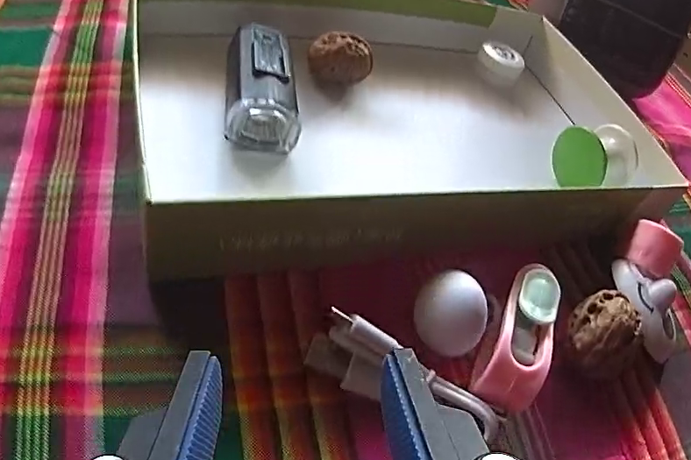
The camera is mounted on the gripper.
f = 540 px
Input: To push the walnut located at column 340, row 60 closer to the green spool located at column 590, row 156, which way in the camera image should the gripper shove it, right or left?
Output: Right
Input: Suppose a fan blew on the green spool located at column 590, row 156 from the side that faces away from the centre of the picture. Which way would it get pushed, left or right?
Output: Left
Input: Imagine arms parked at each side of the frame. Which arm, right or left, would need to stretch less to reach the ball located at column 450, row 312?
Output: Right
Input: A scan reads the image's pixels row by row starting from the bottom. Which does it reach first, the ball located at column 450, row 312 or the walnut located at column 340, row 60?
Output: The ball
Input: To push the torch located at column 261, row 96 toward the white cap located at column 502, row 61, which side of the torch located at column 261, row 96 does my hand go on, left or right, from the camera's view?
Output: Left
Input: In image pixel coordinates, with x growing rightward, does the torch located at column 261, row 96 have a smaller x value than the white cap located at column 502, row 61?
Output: Yes
